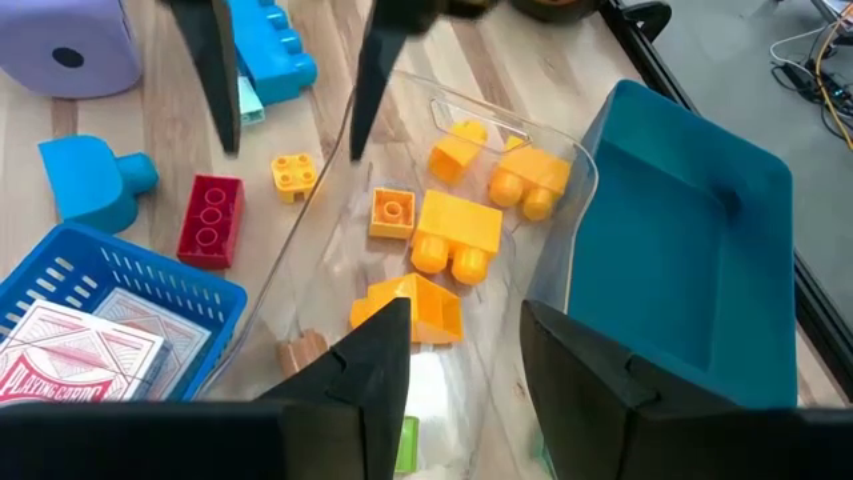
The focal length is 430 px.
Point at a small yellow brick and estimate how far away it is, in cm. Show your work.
Position in the image: (295, 174)
Opposite edges: (273, 181), (316, 173)
Apparent size = sqrt((316 - 273)^2 + (181 - 173)^2) = 44 px
True size ≈ 3.3 cm
Depth = focal length * true size / apparent size = 430 * 3.3 / 44 = 32.2 cm
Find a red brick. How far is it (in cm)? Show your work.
Position in the image: (211, 219)
Opposite edges: (185, 215), (237, 227)
Apparent size = sqrt((237 - 185)^2 + (227 - 215)^2) = 53 px
True size ≈ 3.5 cm
Depth = focal length * true size / apparent size = 430 * 3.5 / 53 = 28.4 cm
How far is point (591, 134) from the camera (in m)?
0.405
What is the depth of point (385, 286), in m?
0.281
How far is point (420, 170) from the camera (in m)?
0.390
